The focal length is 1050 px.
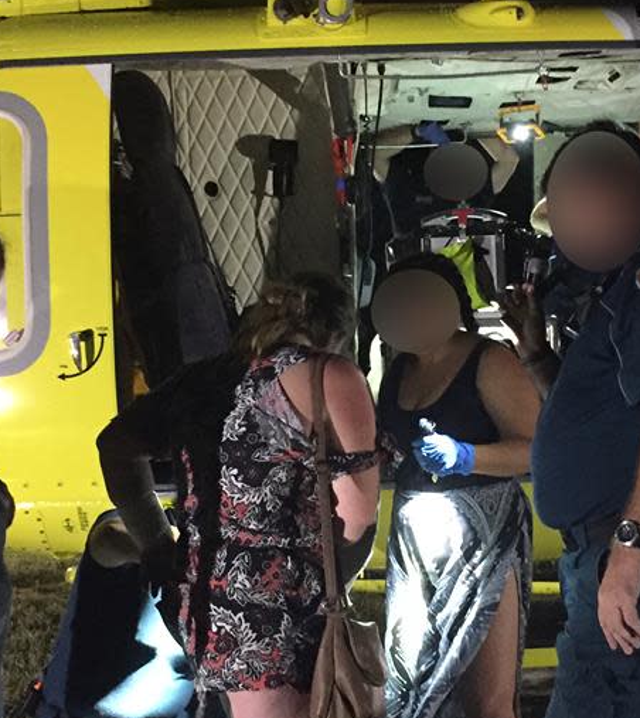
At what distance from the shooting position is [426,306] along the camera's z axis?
113 inches

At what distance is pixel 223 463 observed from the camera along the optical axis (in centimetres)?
235

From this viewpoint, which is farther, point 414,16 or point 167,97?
point 167,97

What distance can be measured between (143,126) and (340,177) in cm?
81

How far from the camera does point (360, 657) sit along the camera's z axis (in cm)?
227

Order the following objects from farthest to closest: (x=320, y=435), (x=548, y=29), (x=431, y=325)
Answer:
(x=548, y=29) → (x=431, y=325) → (x=320, y=435)

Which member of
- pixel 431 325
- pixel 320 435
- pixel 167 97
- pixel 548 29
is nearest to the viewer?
pixel 320 435

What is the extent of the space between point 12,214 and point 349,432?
189cm

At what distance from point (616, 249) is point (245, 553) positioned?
1.04 metres

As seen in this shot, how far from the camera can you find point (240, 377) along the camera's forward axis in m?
2.40

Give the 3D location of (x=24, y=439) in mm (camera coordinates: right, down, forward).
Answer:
(-960, 255, 3599)

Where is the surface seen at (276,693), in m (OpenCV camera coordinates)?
(-0.08, 0.69, 2.30)

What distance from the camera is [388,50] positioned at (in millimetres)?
3471

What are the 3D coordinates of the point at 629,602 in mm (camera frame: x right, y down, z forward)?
(626, 490, 2144)

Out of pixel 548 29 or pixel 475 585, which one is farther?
pixel 548 29

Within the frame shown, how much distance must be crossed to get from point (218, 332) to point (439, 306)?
1281 millimetres

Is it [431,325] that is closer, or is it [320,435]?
[320,435]

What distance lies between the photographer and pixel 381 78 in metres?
4.39

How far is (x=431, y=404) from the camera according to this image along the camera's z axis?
298 centimetres

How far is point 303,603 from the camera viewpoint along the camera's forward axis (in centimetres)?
232

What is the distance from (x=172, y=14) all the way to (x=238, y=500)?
2024 mm

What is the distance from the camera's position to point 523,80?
462 cm

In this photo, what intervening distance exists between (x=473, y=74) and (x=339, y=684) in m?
2.81
